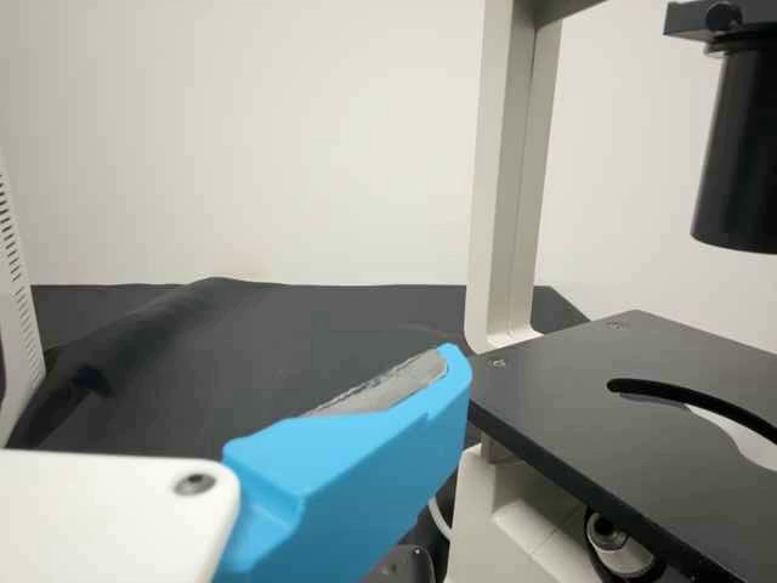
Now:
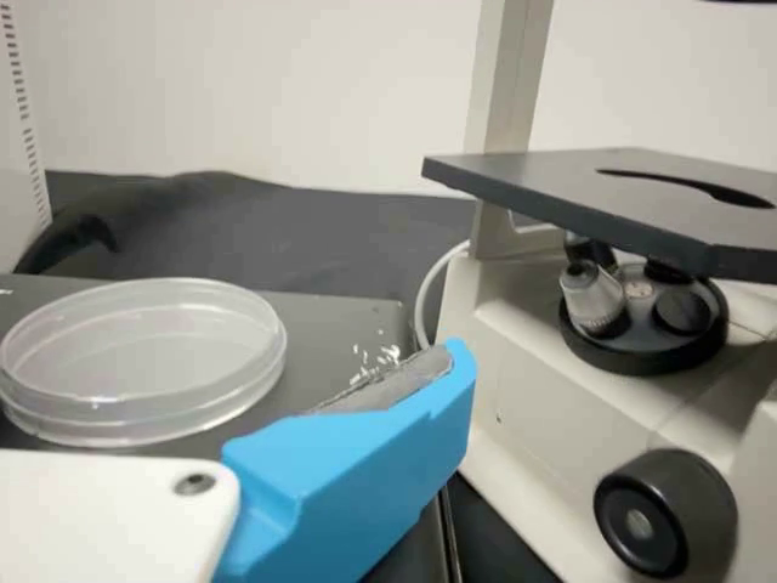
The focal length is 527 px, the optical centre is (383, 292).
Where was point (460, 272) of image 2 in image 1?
[473, 473]
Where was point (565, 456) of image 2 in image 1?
out of view
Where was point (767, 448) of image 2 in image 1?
out of view
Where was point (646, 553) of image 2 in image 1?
out of view
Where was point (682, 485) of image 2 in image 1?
out of view
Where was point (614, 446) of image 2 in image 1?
out of view
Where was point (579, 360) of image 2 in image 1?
out of view
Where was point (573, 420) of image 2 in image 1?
out of view
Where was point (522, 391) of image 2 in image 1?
out of view
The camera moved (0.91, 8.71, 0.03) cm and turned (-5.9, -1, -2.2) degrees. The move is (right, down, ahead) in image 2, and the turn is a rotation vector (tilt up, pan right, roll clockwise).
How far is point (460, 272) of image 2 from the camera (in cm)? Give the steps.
Same point in image 1: (473, 473)
Lens distortion: small
With the camera's turn undone = (473, 473) rotated by (5.9, 1, 2.2) degrees = (474, 418)
Disparity in y = 418 - 272 = 146 px
Pixels from centre = 418 - 292 = 126 px
Depth = (focal length × move down - pixels from centre × move ahead) / disparity = (527 × 8.71 - 126 × 0.03) / 146 = (4590.17 - 3.78) / 146 = 4586.39 / 146 = 31.4 cm
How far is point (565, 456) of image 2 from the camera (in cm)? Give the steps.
Same point in image 1: out of view, so can't triangulate
Depth by eye ≈ 25.1 cm
